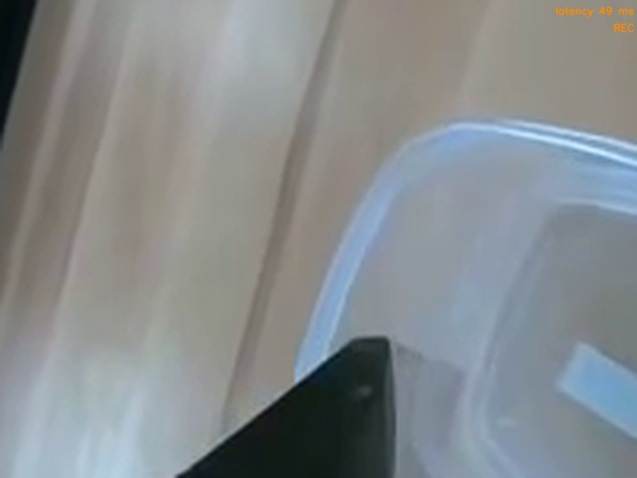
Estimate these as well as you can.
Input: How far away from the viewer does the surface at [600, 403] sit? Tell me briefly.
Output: Looks like 21.8 centimeters.
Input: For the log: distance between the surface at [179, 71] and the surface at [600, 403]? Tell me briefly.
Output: ~16.6 centimeters
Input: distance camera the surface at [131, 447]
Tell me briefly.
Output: Around 31.3 centimeters.
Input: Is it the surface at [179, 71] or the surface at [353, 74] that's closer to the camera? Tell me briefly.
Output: It looks like the surface at [353, 74] is nearer.
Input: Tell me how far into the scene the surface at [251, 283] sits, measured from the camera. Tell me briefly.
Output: The camera is 28.8 centimeters from the surface at [251, 283].
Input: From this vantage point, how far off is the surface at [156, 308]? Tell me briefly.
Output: Looks like 31.2 centimeters.
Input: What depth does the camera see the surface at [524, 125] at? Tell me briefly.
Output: Roughly 23.7 centimeters.
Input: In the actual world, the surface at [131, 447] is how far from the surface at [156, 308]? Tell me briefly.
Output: I get 4.2 centimeters.
